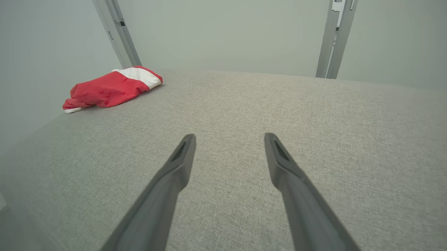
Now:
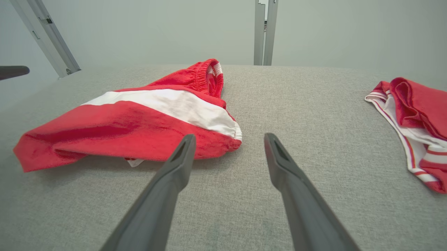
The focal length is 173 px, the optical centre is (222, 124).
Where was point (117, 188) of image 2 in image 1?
[189, 206]
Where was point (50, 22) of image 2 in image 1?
[123, 24]
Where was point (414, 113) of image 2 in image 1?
out of view
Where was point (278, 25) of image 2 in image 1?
[352, 37]
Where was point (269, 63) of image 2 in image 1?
[333, 77]
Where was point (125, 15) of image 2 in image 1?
[189, 21]
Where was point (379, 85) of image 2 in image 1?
out of view
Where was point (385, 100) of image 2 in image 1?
out of view
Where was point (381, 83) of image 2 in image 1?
out of view
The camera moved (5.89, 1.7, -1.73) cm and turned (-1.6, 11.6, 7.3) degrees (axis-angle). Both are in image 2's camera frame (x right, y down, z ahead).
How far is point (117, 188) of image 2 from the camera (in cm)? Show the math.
In image 1: (189, 206)
Lens distortion: small
With the camera's turn undone = (189, 206) rotated by (1.6, -11.6, -7.3) degrees = (163, 210)
Parallax in x = 163 - 117 = 46 px
Pixels from centre = 163 - 222 = -59 px
Depth = (focal length * move right - pixels from centre * move ahead) / parallax = (173 * 5.89 - (-59) * (-1.73)) / 46 = (1018.97 - 102.07) / 46 = 916.9 / 46 = 19.9 cm
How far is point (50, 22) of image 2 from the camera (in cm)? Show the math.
In image 1: (123, 24)
Lens distortion: too large to triangulate
Depth ~ 79.1 cm
